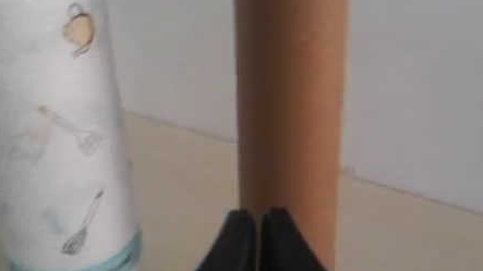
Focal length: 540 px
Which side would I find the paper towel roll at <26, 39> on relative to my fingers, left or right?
Left

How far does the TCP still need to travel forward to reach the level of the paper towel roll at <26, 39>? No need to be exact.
15 centimetres

